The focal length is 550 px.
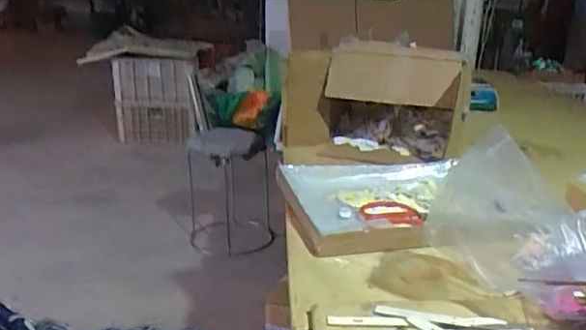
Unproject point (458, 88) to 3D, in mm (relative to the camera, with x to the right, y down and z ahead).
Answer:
(338, -156, 1105)

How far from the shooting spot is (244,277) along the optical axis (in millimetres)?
2087

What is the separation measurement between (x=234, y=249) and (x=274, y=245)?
0.15m

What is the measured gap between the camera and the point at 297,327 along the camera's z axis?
0.61 meters

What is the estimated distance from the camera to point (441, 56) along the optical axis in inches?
45.87

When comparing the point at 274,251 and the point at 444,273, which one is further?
the point at 274,251

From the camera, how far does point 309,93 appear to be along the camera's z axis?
48.24 inches

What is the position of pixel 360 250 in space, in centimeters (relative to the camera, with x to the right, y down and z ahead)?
(9.5, 12.0, 76.9)

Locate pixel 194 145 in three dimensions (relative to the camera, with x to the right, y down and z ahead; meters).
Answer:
(-0.358, -0.069, 2.148)

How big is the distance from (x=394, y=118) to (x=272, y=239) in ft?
3.50

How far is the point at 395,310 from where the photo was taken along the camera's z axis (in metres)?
0.59

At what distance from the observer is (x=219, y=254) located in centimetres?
213.1

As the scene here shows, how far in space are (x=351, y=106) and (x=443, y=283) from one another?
2.300 feet

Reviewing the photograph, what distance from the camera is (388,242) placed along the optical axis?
2.561ft

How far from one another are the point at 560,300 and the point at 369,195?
1.476ft

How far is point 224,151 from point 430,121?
3.048 ft

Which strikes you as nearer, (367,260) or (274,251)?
(367,260)

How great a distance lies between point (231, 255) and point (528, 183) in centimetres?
166.5

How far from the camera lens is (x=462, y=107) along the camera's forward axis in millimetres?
1144

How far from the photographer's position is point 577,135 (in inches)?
62.47
